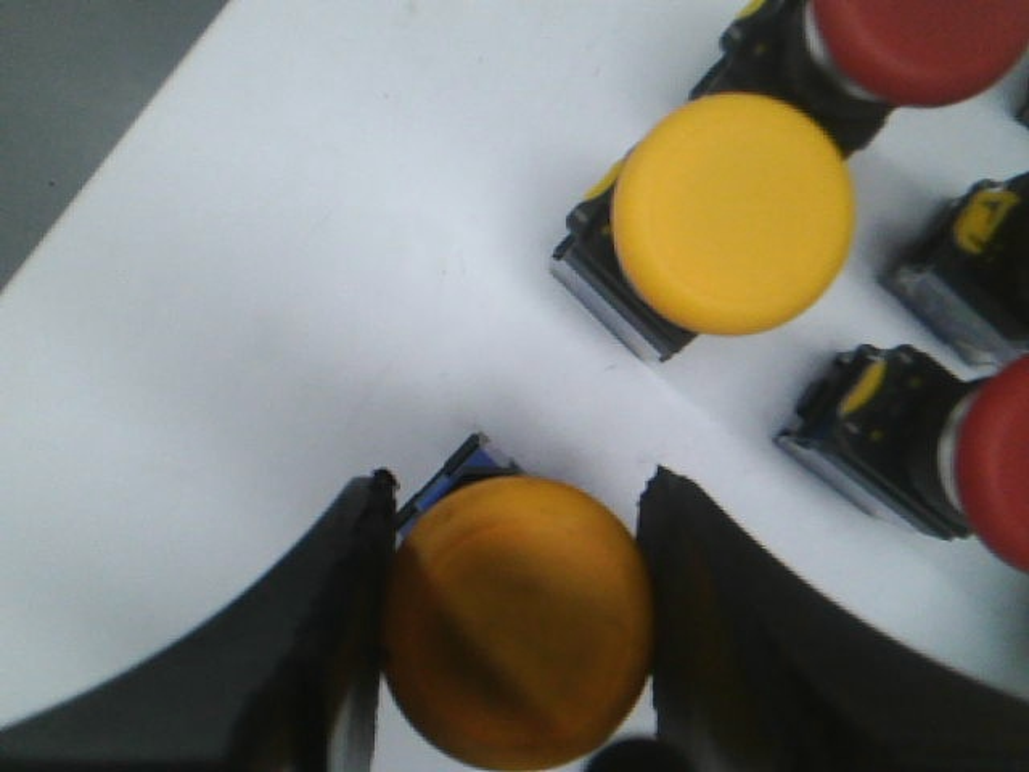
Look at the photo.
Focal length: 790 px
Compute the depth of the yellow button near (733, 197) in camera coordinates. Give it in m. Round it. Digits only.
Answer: 0.12
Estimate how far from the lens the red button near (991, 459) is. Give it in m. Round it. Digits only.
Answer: 0.13
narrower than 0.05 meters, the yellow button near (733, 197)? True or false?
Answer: True
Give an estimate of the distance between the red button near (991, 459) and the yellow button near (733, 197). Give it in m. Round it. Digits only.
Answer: 0.06
